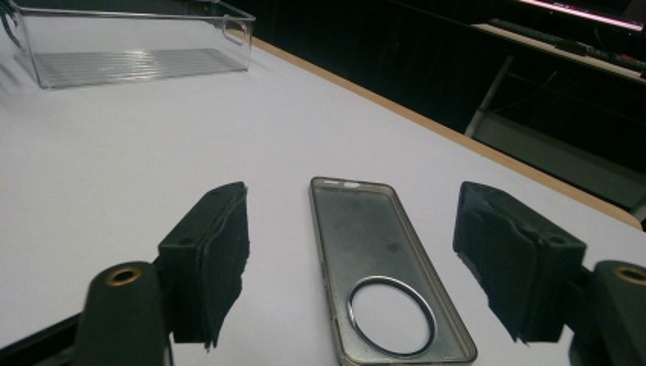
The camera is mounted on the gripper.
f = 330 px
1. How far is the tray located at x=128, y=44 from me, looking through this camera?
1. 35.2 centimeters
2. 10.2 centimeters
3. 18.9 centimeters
1
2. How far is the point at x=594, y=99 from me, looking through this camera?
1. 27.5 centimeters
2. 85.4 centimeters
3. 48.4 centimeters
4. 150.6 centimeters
4
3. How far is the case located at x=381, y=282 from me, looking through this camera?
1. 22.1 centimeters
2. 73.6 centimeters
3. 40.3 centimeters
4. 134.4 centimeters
1
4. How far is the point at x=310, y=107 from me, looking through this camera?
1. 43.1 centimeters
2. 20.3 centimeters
1
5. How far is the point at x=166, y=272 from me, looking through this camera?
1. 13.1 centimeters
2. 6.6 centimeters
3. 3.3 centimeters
2
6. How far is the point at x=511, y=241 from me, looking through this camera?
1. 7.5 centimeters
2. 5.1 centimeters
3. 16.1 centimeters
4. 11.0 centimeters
1
